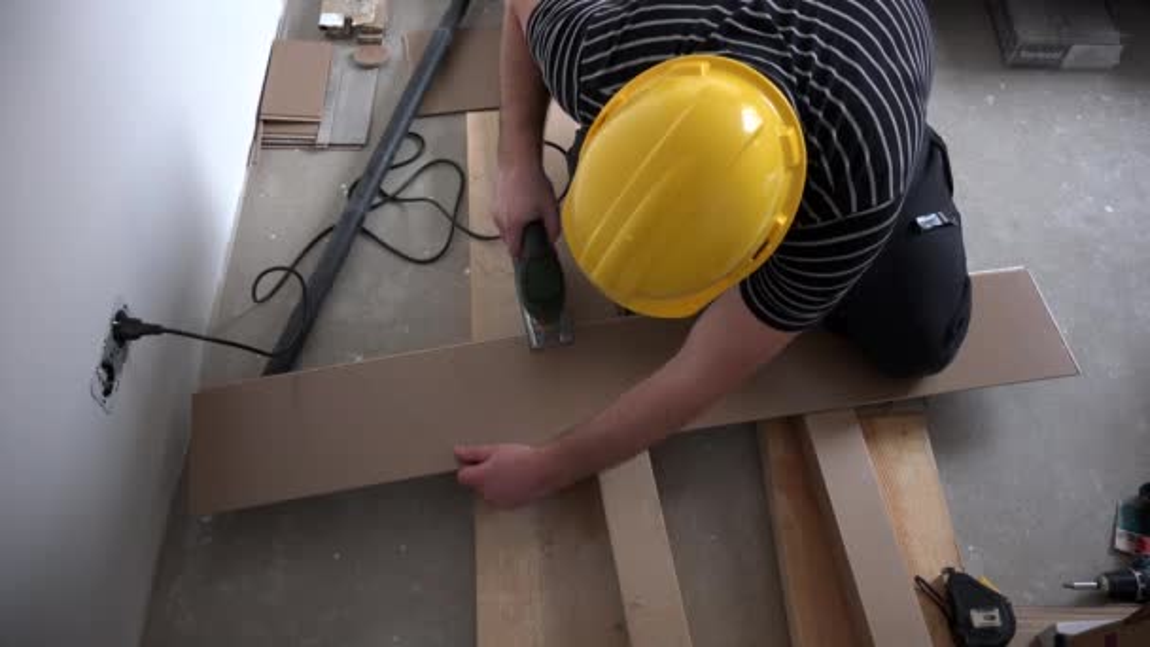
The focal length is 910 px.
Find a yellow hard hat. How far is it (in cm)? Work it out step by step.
Location: (685, 184)
Edge pixels: (611, 299), (757, 72)
Apparent size = √((757 - 611)² + (299 - 72)²) = 270 px
Real size ≈ 24.7 cm
Distance = focal length · real size / apparent size = 910 · 24.7 / 270 = 83.2 cm
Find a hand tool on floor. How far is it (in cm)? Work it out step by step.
Location: (541, 290)
Edge pixels: (530, 222), (549, 347)
Apparent size = √((549 - 530)² + (347 - 222)²) = 126 px
Real size ≈ 17.9 cm
Distance = focal length · real size / apparent size = 910 · 17.9 / 126 = 129.3 cm
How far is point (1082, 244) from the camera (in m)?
1.64
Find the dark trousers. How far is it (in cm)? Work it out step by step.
Location: (914, 282)
Edge pixels: (891, 375), (944, 144)
Apparent size = √((944 - 891)² + (375 - 144)²) = 237 px
Real size ≈ 33.6 cm
Distance = focal length · real size / apparent size = 910 · 33.6 / 237 = 129.0 cm
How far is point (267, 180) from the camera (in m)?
1.68
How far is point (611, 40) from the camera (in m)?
1.01
